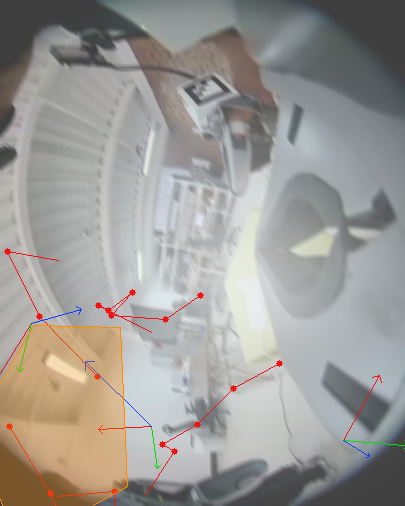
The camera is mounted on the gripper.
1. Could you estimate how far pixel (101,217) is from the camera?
approximately 1.84 m
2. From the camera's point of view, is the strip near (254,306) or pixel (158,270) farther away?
pixel (158,270)
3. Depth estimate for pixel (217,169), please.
approximately 5.61 m
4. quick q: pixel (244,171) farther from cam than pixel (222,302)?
no
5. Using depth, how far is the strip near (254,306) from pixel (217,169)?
approximately 6.97 m
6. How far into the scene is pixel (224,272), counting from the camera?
approximately 2.87 m
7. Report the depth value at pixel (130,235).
approximately 3.37 m
